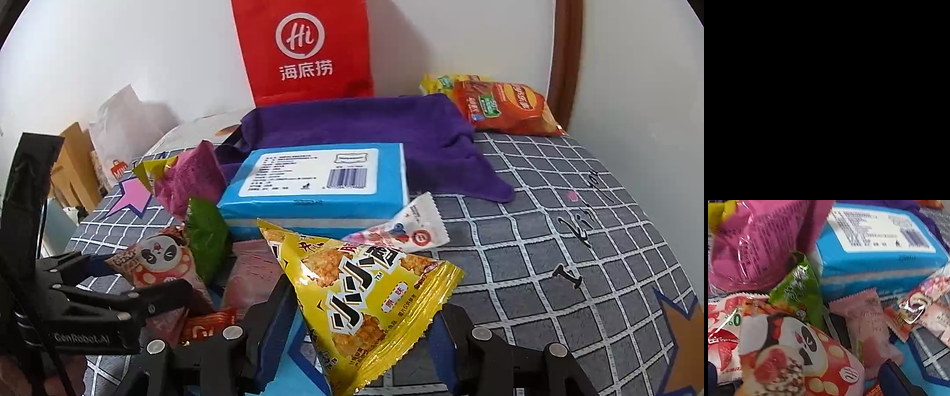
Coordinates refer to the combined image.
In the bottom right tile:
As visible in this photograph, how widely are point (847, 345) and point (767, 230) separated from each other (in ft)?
0.341

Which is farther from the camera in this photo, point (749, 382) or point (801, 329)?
point (801, 329)

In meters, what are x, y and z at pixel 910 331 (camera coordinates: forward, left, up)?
(0.199, -0.084, -0.033)

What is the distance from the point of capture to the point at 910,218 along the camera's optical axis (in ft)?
0.766

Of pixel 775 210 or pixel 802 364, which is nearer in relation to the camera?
pixel 802 364

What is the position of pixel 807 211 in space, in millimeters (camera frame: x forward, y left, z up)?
(124, 13, 55)

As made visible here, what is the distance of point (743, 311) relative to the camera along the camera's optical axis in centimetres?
11.9

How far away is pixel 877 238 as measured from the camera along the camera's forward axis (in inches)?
7.21

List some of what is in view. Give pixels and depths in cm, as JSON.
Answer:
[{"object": "pink panda ice-cream packet", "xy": [798, 368], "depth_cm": 8.6}]

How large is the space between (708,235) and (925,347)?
0.210 m

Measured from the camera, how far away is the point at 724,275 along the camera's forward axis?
11.7 cm

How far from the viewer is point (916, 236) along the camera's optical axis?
0.686 ft

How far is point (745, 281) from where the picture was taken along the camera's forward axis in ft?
0.408

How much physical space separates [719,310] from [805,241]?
0.084m

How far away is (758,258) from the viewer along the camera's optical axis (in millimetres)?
121

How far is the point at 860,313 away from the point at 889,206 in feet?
0.919

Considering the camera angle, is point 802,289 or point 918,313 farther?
point 918,313

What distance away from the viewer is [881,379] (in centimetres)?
10.7
